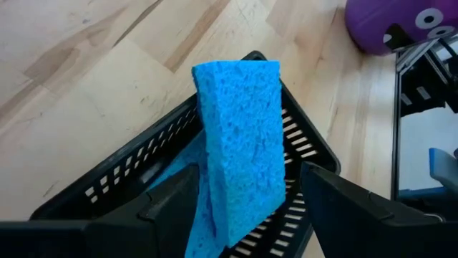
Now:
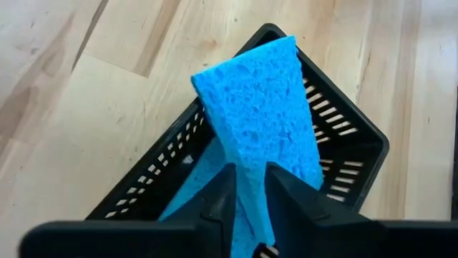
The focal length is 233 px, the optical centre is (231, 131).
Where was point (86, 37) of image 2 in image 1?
[132, 26]
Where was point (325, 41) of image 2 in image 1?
[308, 90]
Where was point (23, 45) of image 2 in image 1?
[78, 14]
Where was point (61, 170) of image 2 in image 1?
[78, 128]
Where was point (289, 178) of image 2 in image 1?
on the gripper
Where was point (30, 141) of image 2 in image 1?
[57, 93]
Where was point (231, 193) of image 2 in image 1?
on the gripper
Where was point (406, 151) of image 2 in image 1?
hidden
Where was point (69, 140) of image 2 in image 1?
[93, 103]
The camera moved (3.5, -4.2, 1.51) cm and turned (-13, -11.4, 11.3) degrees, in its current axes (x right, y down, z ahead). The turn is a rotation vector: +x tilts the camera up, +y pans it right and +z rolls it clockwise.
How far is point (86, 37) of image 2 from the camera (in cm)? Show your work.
Match in image 1: (132, 26)
Lens distortion: small
Corrected for the turn = (132, 26) rotated by (13, 11.4, -11.3) degrees = (150, -15)
Parallax in x = 150 − 86 = 64 px
Pixels from centre = 150 − 231 = -81 px
Depth = (focal length × move right − pixels from centre × move ahead) / parallax = (233 × 3.5 − (-81) × 1.51) / 64 = (815.5 − (-122.31)) / 64 = 937.81 / 64 = 14.7 cm
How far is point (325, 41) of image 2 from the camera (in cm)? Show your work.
Match in image 1: (308, 90)
Lens distortion: small
Corrected for the turn = (308, 90) rotated by (13, 11.4, -11.3) degrees = (355, 3)
Parallax in y = 3 − 41 = -38 px
Pixels from centre = 3 − 131 = -128 px
Depth = (focal length × move down − pixels from centre × move ahead) / parallax = (233 × (-4.2) − (-128) × 1.51) / (-38) = (-978.6 − (-193.28)) / (-38) = -785.32 / (-38) = 20.7 cm
